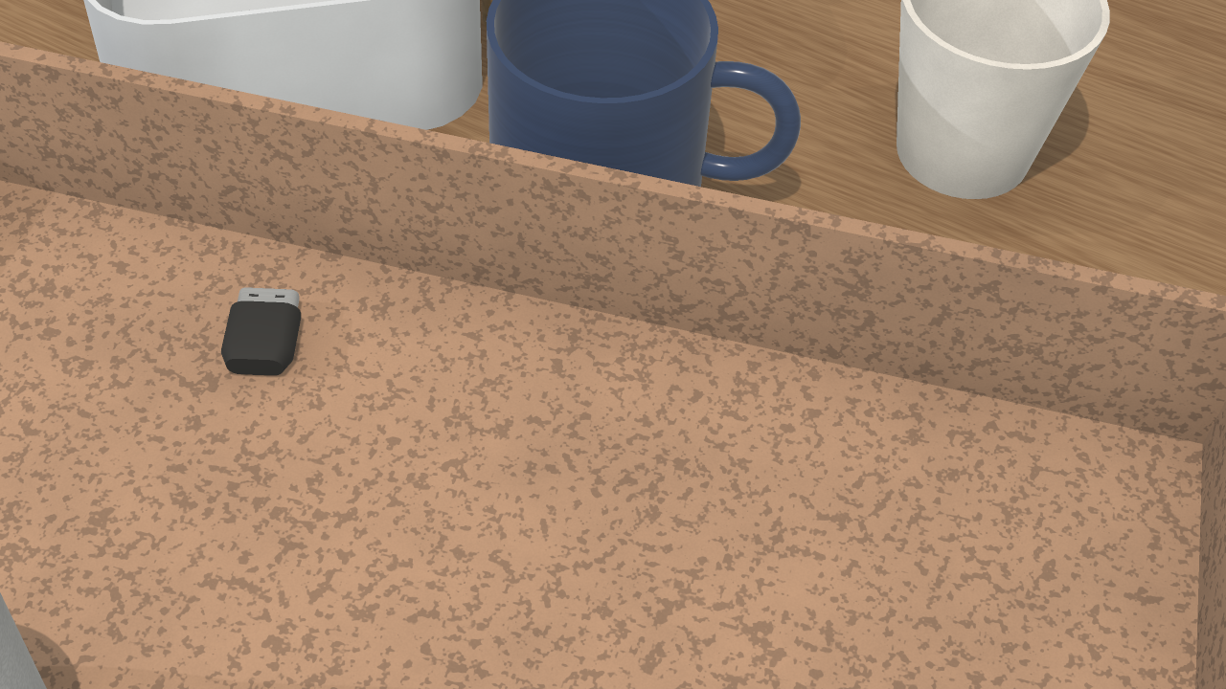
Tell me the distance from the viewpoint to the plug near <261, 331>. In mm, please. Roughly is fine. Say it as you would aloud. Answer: Six hundred eighteen millimetres.
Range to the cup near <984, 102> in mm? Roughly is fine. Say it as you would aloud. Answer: Six hundred forty-five millimetres.
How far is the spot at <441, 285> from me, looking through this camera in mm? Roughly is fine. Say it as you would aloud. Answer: Six hundred fifty-two millimetres.
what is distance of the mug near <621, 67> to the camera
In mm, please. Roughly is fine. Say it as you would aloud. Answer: Six hundred ninety-nine millimetres.
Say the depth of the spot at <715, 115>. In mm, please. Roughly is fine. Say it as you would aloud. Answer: Seven hundred twenty-six millimetres.
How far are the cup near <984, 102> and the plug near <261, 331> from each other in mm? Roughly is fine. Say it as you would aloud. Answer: Two hundred ninety-four millimetres.
